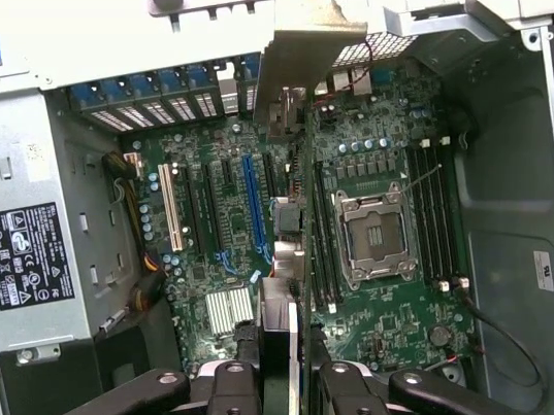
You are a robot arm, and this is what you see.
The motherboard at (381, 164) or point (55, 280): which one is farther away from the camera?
the motherboard at (381, 164)
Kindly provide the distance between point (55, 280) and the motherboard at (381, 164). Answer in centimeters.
~30.6 centimeters
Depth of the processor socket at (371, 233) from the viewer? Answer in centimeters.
~41.2 centimeters
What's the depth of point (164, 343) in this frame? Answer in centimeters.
~34.6 centimeters
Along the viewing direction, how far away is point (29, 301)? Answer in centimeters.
~25.2 centimeters
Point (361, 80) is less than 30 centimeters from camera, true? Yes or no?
no
